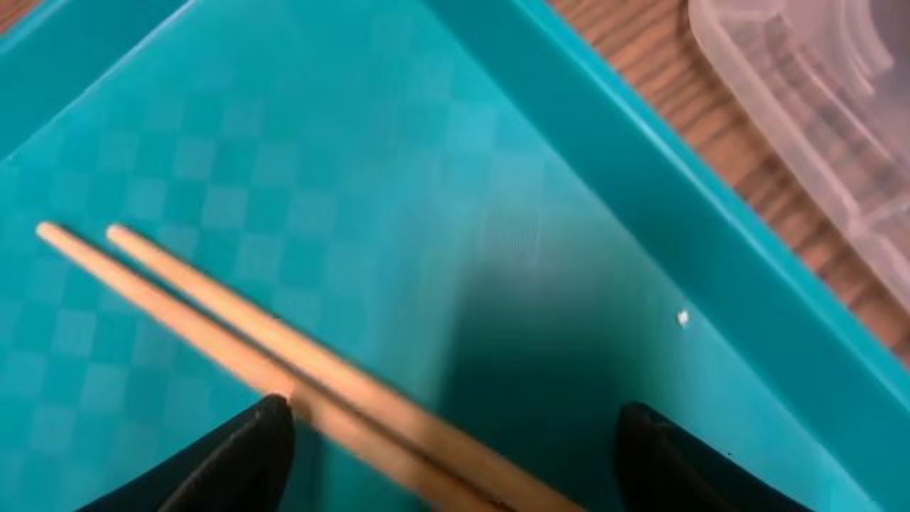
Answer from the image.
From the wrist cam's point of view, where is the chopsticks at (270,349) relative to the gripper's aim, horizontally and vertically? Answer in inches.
Just 1.7 in left and 0.1 in up.
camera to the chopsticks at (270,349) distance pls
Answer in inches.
I'd say 4.4 in.
